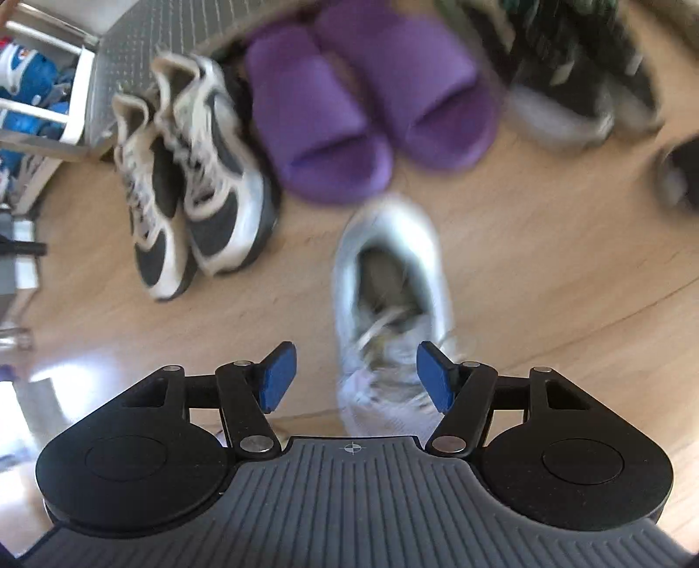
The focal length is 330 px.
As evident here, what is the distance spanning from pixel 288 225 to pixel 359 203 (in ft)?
0.24

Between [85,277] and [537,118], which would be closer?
[537,118]

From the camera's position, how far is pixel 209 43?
0.929ft

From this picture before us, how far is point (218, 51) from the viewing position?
290mm

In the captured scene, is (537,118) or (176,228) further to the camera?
(176,228)

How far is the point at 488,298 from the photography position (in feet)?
0.89

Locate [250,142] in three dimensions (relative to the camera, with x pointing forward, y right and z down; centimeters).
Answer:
(29.1, -10.4, -12.9)

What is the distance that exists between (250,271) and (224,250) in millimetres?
53

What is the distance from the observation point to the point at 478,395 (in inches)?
3.14

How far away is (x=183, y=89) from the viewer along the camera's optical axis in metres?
0.26

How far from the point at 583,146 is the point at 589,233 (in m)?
0.08

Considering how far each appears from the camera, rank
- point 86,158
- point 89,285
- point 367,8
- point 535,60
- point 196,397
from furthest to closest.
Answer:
point 89,285 > point 86,158 > point 367,8 > point 535,60 > point 196,397

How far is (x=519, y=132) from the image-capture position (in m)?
0.26

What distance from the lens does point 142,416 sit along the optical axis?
6.3 cm

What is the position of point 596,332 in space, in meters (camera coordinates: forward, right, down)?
(0.246, 0.228, 0.055)

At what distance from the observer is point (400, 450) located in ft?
0.20

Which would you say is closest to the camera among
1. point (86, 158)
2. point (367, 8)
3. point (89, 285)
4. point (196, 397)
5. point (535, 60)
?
point (196, 397)

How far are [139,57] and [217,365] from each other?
445 mm

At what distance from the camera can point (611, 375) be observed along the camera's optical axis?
0.24m

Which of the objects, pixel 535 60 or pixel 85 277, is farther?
pixel 85 277

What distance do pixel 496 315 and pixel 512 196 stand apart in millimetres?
108

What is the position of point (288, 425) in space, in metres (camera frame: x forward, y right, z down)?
(0.317, -0.073, 0.160)

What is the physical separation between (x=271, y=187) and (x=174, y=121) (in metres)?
0.12
